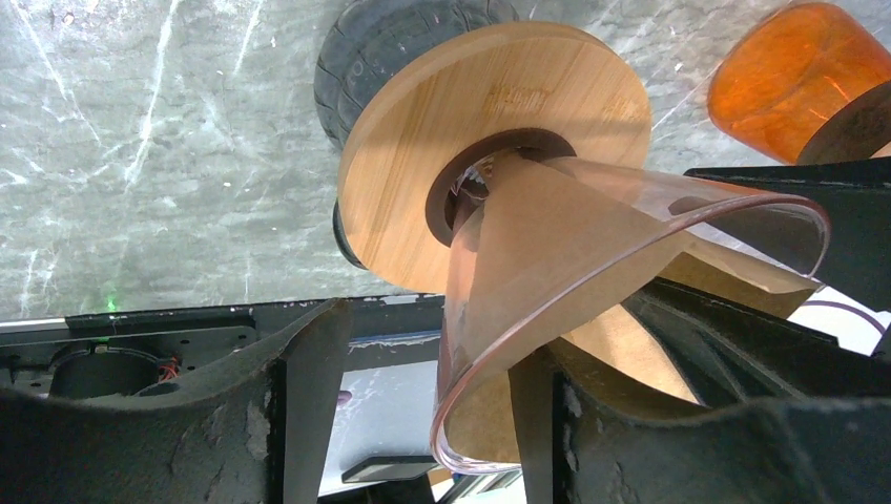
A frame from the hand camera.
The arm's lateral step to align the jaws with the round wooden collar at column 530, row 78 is 0.031m to the right.
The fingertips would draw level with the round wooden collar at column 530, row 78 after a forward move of 0.046m.
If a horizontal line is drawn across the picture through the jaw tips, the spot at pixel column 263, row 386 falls below it.
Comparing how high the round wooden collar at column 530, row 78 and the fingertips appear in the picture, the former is higher.
